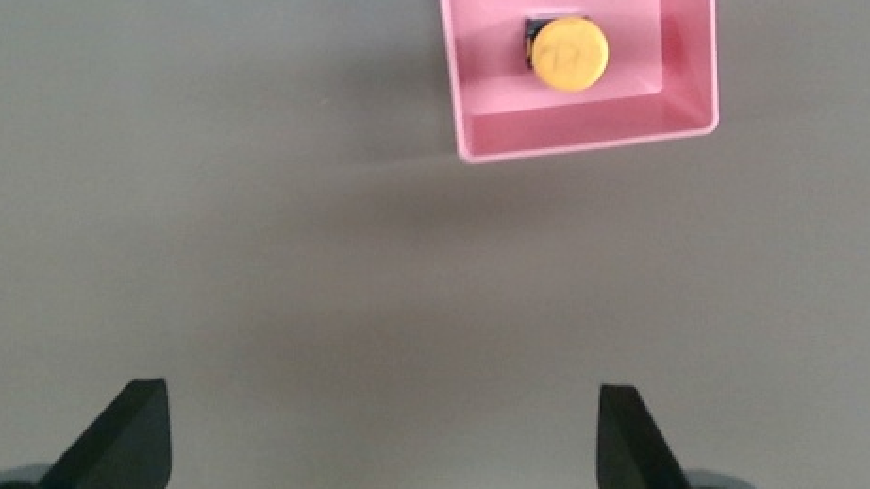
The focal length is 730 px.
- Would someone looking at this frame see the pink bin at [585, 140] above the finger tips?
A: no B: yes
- B: yes
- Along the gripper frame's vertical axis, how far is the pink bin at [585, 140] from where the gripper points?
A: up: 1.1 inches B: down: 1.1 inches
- A: up: 1.1 inches
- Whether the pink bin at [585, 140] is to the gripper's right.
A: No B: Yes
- B: Yes
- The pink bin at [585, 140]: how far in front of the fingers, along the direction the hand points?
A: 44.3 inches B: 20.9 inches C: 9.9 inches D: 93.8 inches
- C: 9.9 inches
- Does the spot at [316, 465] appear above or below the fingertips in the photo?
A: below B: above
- A: below
